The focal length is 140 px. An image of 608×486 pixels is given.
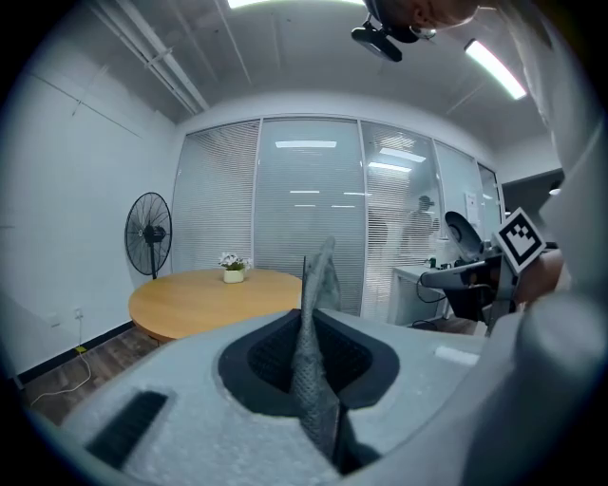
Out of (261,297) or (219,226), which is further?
(219,226)

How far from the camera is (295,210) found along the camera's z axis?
4.374ft

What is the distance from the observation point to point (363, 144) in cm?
132.9

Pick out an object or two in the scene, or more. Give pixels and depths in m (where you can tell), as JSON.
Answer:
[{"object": "pedestal fan", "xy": [149, 233]}, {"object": "round wooden table", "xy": [218, 296], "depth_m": 0.592}, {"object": "small potted plant", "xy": [233, 270], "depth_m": 0.822}]

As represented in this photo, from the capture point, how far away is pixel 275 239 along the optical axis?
1.33 meters

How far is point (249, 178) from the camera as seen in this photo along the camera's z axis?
1.33m

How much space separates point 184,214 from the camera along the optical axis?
134.2 cm

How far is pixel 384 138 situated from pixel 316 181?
1020 mm

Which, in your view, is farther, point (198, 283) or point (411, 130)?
point (411, 130)

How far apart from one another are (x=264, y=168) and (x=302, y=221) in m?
0.67

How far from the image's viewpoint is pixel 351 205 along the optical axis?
4.384 feet

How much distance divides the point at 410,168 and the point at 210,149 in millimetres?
2347

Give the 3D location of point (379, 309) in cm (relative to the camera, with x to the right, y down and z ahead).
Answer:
(80.9, 76.4, 134.8)

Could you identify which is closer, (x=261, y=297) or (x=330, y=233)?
(x=261, y=297)

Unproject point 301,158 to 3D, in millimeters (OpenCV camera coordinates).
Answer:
(-28, -822, 1329)

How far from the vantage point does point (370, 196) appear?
133.7cm

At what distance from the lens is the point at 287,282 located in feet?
2.92

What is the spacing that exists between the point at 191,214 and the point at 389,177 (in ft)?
7.22
